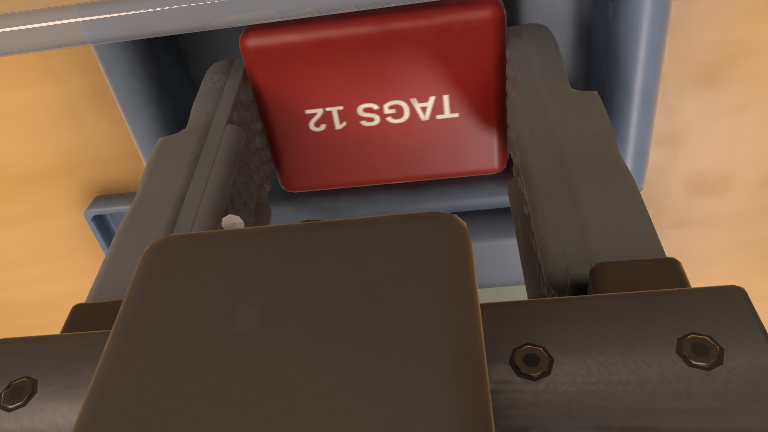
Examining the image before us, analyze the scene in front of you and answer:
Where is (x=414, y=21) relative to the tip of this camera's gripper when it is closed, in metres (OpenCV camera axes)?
(0.007, -0.011, -0.022)

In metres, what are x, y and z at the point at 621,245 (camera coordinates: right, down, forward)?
(0.035, 0.004, 0.091)

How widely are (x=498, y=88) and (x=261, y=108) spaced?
0.056 m

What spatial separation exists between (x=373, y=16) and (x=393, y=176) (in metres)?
0.041

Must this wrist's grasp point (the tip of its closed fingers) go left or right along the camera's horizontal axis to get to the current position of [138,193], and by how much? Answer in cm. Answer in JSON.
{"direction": "left", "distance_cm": 4.5}

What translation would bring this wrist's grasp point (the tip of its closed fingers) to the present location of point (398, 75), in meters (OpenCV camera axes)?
(0.004, -0.001, -0.015)

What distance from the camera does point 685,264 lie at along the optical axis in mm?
229

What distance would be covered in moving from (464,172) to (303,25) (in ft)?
0.173

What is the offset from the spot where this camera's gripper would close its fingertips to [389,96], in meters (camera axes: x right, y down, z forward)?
(0.002, 0.003, -0.011)

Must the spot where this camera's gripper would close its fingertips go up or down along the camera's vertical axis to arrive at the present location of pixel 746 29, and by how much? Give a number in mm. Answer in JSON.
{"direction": "up", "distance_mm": 21}

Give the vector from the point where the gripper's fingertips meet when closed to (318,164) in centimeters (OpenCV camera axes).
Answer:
(-1.6, 1.8, 0.1)

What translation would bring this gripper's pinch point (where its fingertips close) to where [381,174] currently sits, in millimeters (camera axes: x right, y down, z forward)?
(0, 20, 2)

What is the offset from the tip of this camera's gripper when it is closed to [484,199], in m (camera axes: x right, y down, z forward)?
(0.027, 0.027, 0.008)

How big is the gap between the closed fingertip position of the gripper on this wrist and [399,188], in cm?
2.6

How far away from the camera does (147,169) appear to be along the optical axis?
0.121 meters

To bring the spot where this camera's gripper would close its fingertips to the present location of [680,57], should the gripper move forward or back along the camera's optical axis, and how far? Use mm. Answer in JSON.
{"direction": "forward", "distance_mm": 25}

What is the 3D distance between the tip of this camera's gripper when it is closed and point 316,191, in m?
0.033

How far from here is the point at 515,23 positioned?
15.7 centimetres

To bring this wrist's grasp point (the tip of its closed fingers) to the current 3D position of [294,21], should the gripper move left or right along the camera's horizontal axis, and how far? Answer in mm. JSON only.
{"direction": "left", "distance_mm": 19}

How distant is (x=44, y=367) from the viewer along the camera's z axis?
0.078 meters
